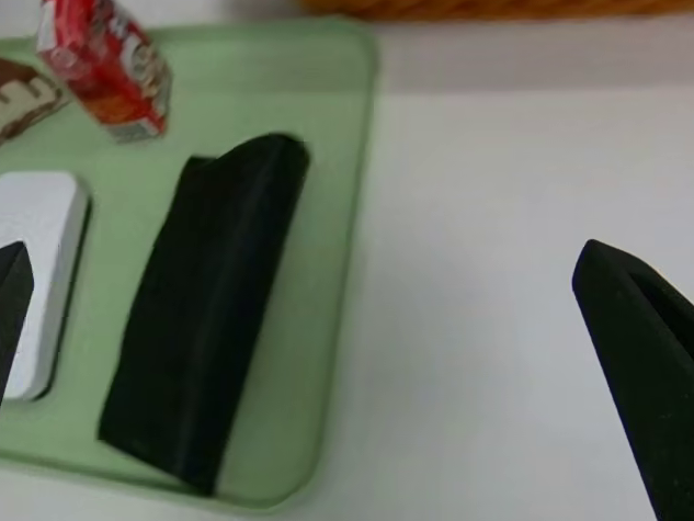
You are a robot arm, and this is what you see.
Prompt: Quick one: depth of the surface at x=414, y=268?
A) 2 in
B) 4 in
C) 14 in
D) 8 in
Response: C) 14 in

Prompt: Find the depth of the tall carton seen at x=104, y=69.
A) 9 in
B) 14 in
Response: B) 14 in

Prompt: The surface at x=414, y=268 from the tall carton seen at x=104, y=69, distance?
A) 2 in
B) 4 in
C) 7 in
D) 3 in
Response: C) 7 in

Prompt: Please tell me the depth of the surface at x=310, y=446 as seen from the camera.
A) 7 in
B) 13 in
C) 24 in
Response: B) 13 in

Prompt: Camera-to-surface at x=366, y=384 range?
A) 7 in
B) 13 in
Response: B) 13 in

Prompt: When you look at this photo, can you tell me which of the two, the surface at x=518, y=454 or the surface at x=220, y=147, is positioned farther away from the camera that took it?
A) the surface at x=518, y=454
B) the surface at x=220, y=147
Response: B) the surface at x=220, y=147

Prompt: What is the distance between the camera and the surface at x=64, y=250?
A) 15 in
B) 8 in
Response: A) 15 in

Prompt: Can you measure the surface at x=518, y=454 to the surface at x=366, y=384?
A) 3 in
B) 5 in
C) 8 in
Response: A) 3 in

